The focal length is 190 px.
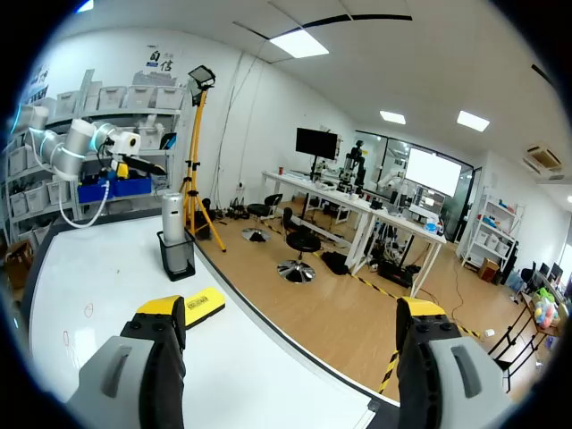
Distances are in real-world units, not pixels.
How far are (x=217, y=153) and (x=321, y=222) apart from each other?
208.2 centimetres

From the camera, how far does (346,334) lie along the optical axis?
1.14 m

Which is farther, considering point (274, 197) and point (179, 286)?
point (274, 197)

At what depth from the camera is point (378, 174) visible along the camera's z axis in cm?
500.2

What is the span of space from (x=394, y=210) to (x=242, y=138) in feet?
7.85

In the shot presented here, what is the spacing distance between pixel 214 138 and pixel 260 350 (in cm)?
272.3

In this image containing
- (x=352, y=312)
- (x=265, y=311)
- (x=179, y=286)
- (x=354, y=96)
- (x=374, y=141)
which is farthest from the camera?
(x=374, y=141)

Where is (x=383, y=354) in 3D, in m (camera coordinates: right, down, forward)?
(0.658, 0.958, 0.955)

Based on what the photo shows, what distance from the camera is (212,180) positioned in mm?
2597

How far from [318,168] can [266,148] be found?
100.5cm

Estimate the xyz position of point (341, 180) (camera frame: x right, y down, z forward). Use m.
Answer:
(0.912, -0.692, 3.236)

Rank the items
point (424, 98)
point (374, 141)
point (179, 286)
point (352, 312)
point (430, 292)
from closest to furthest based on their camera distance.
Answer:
1. point (179, 286)
2. point (352, 312)
3. point (430, 292)
4. point (424, 98)
5. point (374, 141)

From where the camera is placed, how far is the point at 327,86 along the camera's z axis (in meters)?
3.10

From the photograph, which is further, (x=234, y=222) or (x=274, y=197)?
(x=234, y=222)

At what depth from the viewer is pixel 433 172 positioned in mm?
1481

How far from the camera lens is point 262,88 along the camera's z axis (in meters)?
2.57

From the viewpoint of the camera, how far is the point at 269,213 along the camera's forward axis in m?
2.14

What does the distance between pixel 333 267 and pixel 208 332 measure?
179.4 cm

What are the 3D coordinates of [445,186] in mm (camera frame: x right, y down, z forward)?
(1572, -330, 1417)

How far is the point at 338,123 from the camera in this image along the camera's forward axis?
4454mm

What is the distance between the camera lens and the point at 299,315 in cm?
128.7

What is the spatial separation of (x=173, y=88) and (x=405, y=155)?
18.173 feet

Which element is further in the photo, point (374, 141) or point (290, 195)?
point (374, 141)
